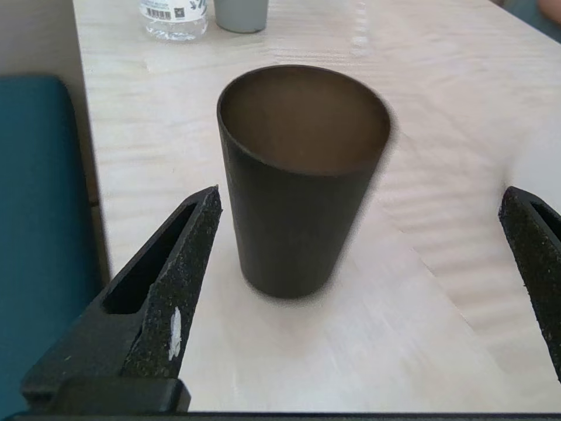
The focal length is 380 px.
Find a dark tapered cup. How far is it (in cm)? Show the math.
Location: (304, 120)
Edge pixels: (296, 66), (328, 279)
Size in the image = sqrt((328 - 296)^2 + (279 - 66)^2) = 215 px
Physical size ≈ 11.6 cm
Distance = focal length * physical size / size in the image = 380 * 11.6 / 215 = 20.5 cm
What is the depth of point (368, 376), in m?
0.200
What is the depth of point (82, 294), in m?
0.516
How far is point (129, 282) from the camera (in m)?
0.086
